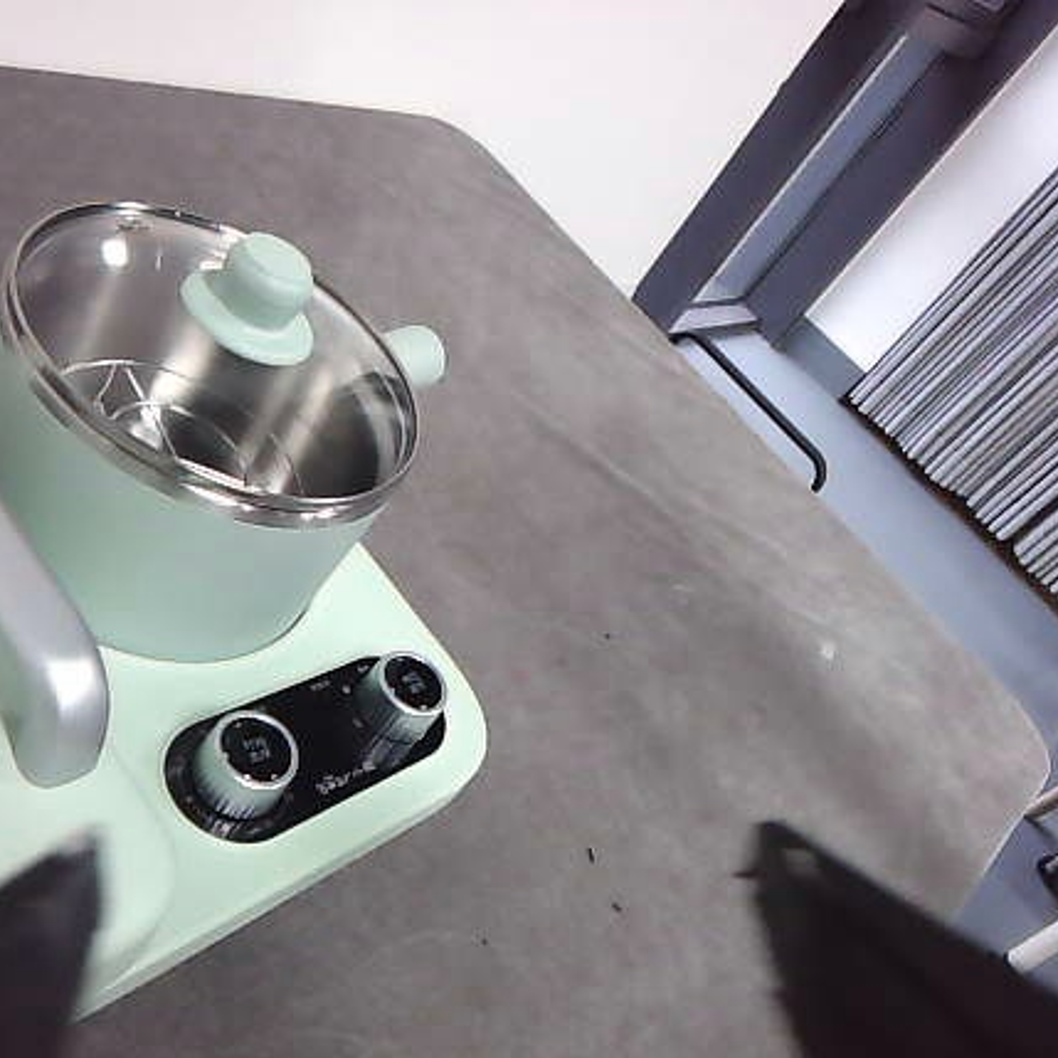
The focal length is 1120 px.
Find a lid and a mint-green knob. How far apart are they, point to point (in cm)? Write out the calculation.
Lid: at (183, 339), depth ≈ 41.3 cm
Mint-green knob: at (250, 302), depth ≈ 38.0 cm
Offset in the image plane ≈ 3.0 cm
Depth offset = 41.3 - 38.0 = 3.3 cm
Distance = √(offset in the image plane² + depth offset²) = √(3.0² + 3.3²) = 4.5 cm
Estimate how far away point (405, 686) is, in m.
0.449
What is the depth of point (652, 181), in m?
1.476
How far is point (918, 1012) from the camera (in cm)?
8.7
